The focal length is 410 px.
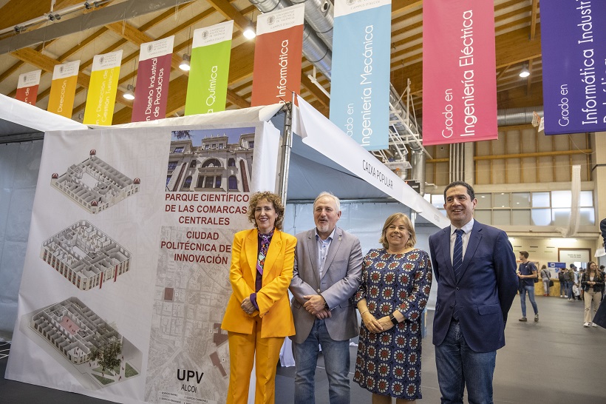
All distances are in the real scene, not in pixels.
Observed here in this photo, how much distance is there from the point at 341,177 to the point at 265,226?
7.90ft

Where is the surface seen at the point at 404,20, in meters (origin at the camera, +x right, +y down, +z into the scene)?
(2.22, -3.97, 8.94)

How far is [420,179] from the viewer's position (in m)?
14.3

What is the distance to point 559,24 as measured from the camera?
3582mm

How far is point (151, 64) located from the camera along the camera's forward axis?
607 cm

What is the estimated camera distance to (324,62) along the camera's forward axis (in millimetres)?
7883

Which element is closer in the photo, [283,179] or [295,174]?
[283,179]

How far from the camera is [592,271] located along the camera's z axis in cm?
666

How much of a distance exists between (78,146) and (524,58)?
10.8 metres

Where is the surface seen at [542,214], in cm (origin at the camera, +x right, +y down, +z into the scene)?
(958, 52, 1636)

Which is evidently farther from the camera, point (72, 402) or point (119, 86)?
point (119, 86)

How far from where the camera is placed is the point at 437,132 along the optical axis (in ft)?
13.1

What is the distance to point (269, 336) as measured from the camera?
2051 mm

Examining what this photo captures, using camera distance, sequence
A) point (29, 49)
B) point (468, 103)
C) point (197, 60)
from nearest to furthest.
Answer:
point (468, 103) < point (197, 60) < point (29, 49)

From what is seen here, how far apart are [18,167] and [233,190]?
2.82 meters

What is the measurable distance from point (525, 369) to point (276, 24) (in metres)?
4.78

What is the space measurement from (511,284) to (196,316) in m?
1.77

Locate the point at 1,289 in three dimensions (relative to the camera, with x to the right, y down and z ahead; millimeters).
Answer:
(-2833, 824, 3842)

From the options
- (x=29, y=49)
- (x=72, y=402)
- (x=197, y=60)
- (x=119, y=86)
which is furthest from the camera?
(x=119, y=86)

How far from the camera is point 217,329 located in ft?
8.07

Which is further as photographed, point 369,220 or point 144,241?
point 369,220

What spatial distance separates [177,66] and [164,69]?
138 inches

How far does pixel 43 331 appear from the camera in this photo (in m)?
2.85
